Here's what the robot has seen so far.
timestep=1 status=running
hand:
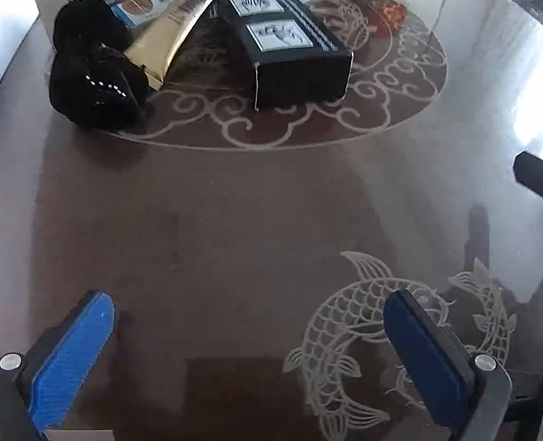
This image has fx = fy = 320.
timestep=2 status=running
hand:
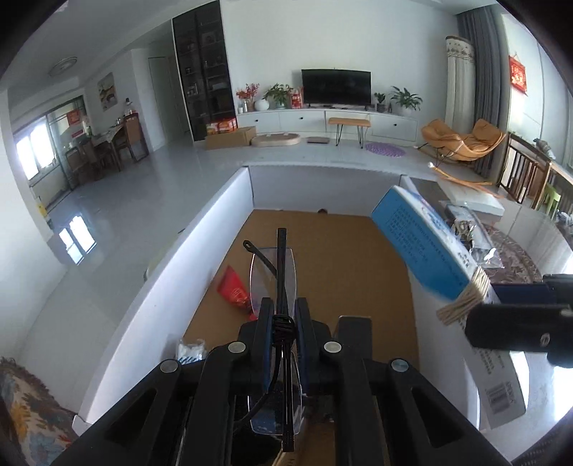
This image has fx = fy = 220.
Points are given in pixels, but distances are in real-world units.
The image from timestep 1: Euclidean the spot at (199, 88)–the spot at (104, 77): 6.5 cm
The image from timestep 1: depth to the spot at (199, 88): 20.1 cm
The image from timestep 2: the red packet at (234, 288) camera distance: 29.1 cm
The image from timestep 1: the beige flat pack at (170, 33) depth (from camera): 20.0 cm
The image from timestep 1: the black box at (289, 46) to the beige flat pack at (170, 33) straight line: 9.2 cm
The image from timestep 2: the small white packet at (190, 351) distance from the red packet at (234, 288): 10.6 cm
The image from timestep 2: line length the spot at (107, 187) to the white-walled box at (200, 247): 358.4 cm
